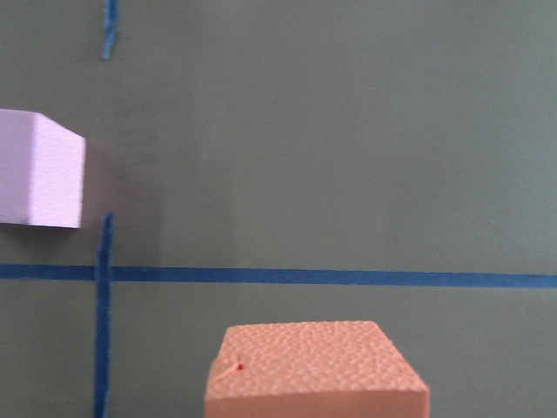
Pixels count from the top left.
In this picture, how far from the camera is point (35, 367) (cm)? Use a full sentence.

From where the picture was taken, point (35, 367) is about 26.1 centimeters away.

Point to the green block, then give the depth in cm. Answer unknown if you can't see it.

unknown

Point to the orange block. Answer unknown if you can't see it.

(313, 370)

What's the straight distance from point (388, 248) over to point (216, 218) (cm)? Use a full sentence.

The direct distance between point (388, 248) and point (216, 218) works out to 12.2 centimeters.

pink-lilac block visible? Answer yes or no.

yes

